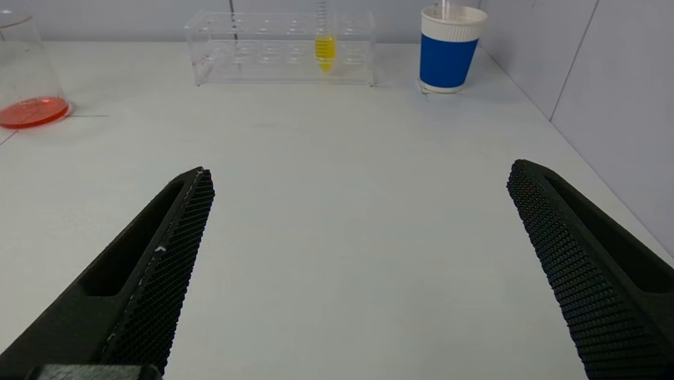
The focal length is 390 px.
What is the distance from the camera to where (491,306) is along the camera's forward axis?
0.255m

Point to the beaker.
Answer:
[13, 72]

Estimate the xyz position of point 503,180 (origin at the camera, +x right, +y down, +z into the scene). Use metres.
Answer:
(0.153, -0.009, 0.363)

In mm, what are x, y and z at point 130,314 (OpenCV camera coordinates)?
(-39, 23, 73)

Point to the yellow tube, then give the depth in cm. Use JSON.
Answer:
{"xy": [325, 49], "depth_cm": 50.4}

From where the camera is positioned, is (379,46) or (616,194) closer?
(616,194)

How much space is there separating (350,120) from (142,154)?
8.68 inches

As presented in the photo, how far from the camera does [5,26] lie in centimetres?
37.4

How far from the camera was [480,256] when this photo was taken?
0.289 m

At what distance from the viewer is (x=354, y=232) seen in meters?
0.306

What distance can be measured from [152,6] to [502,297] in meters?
0.663

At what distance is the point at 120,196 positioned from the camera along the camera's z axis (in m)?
0.335

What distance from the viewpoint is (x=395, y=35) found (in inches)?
26.37

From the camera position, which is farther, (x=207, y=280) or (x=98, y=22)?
(x=98, y=22)

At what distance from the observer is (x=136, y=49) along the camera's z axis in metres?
0.621

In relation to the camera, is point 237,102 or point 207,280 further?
point 237,102

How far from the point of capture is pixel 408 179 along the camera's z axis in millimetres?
362

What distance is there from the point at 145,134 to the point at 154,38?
0.334 metres

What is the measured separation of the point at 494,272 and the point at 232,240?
7.55 inches
